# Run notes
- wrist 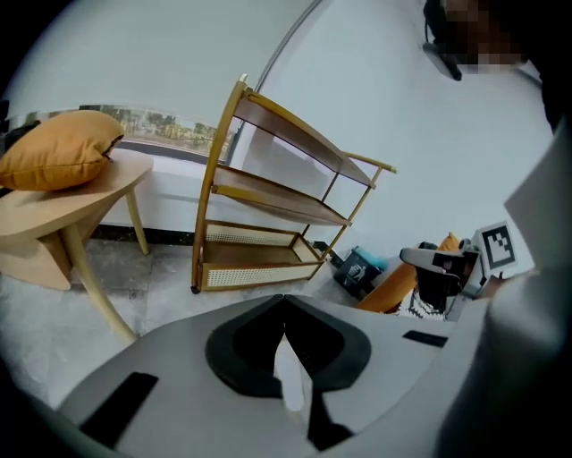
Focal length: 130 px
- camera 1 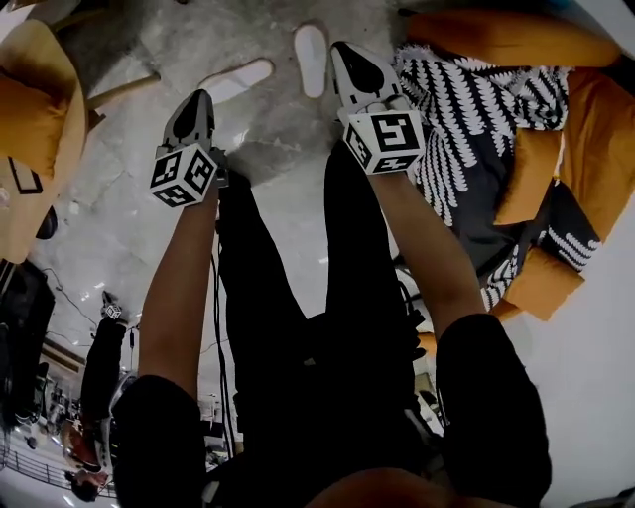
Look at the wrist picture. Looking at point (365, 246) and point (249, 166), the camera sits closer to point (249, 166).
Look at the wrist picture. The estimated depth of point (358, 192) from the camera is 95.0 cm.
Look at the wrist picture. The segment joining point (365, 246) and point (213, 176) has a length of 107.8 cm.
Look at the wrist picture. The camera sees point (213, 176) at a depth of 27.6 cm.
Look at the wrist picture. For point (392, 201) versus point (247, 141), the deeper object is point (392, 201).
